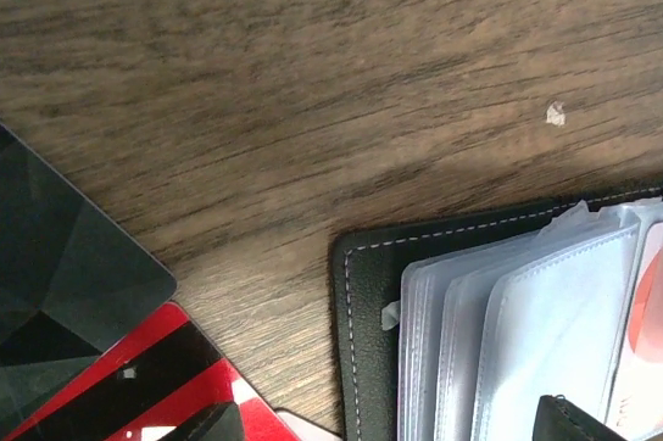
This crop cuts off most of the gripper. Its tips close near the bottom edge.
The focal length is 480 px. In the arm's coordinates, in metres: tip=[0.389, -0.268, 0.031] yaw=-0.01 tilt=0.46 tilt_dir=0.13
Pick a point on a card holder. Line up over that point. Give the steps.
Card holder: pixel (372, 260)
Spot straight below the gripper: (351, 375)
Error right in the image ≈ 0.006 m
Error up in the image ≈ 0.028 m
Image right, in the arm's axes = (cos(yaw), sin(yaw)) = (cos(-0.01), sin(-0.01)) = (1.000, -0.010)
Image up, in the arm's axes = (-sin(yaw), cos(yaw)) = (0.010, 1.000)
Move = error right × image right + error up × image up = 0.006 × (1.000, -0.010) + 0.028 × (0.010, 1.000) = (0.006, 0.028) m
Goal = tip + move = (0.389, -0.268) + (0.006, 0.028) = (0.395, -0.240) m
Length of the move = √(0.006² + 0.028²) = 0.029 m
Already lined up (within 0.02 m)? 0.029 ≥ 0.02, so no
